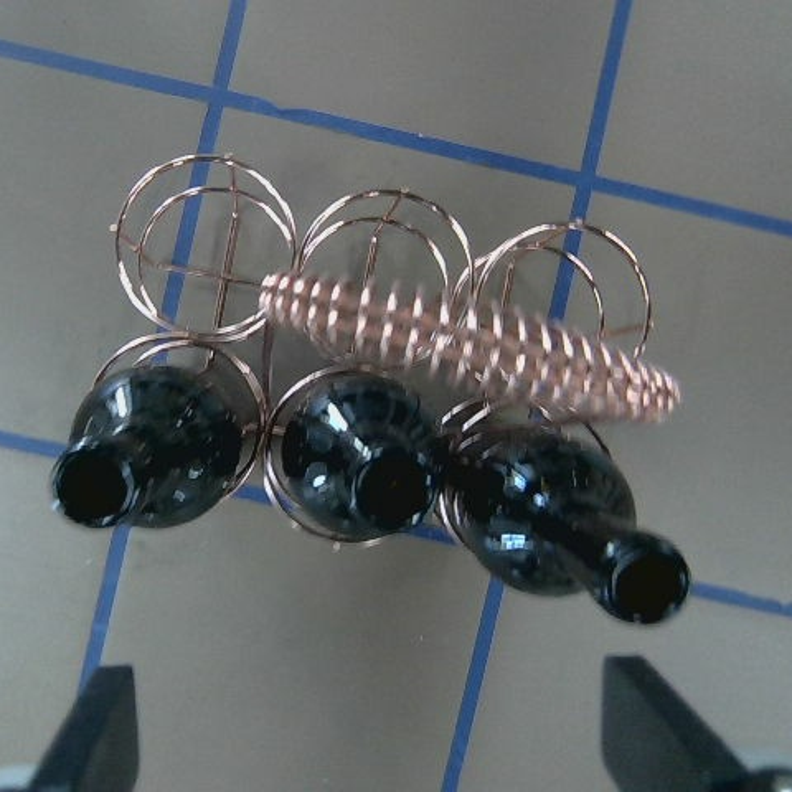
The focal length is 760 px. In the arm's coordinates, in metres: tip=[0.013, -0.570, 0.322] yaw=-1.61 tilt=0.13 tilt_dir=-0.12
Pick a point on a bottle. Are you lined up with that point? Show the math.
Bottle: at (540, 504)
Spot straight below the gripper: (324, 509)
Gap right in the picture ≈ 0.082 m
Gap up in the picture ≈ 0.019 m
Picture right, in the arm's axes = (cos(yaw), sin(yaw)) = (cos(-1.61), sin(-1.61)) = (-0.039, -0.999)
Picture up, in the arm's axes = (-sin(yaw), cos(yaw)) = (0.999, -0.039)
Move = gap right * picture right + gap up * picture up = 0.082 * (-0.039, -0.999) + 0.019 * (0.999, -0.039) = (0.016, -0.083) m
Target = tip + move = (0.013, -0.570) + (0.016, -0.083) = (0.029, -0.653) m
Distance to move = sqrt(0.016^2 + (-0.083)^2) = 0.085 m
Lined up (within 0.02 m)? 0.085 >= 0.02, so no
